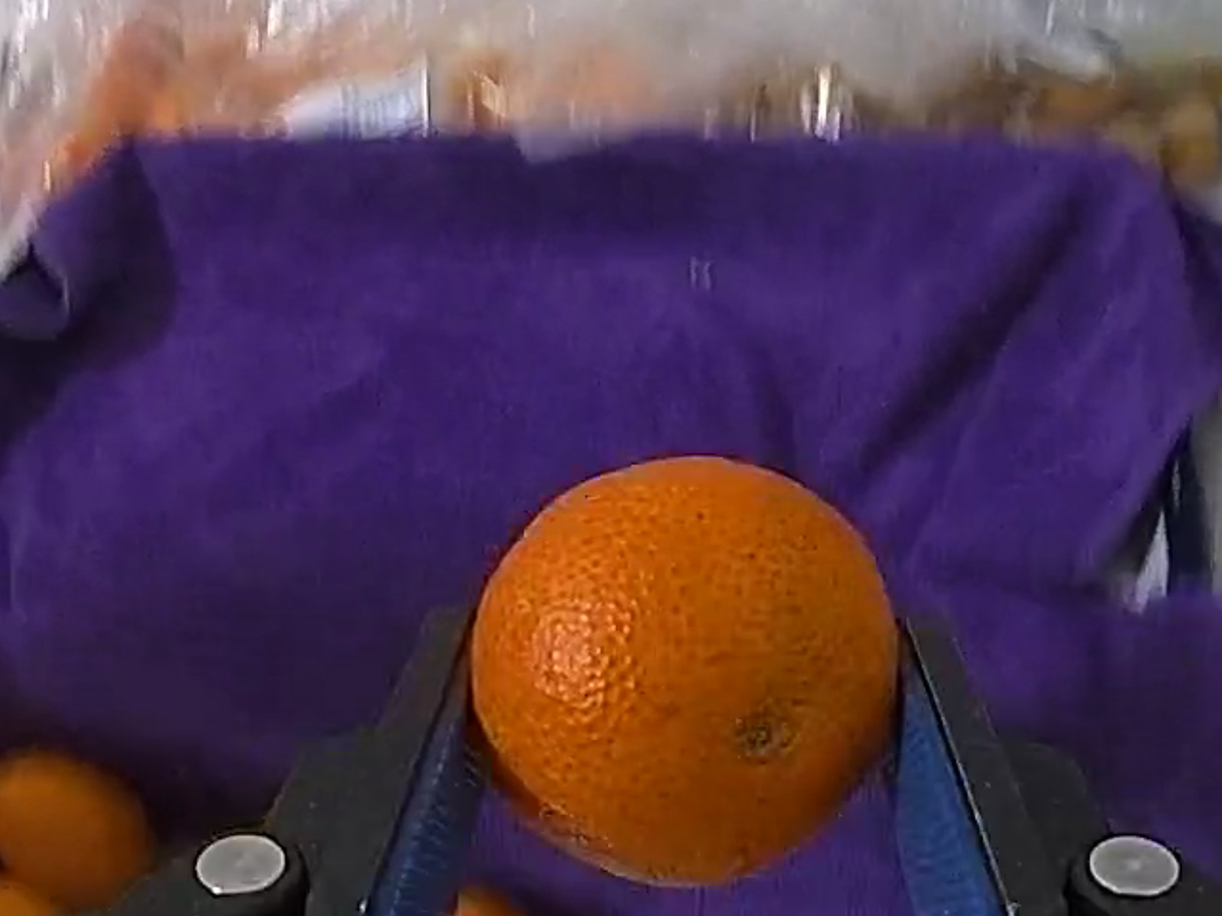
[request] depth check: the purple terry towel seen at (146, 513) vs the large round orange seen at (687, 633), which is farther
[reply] purple terry towel
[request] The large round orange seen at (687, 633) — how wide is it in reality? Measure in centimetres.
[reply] 3.8
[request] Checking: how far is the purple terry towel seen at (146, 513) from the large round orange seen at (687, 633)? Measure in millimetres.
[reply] 228
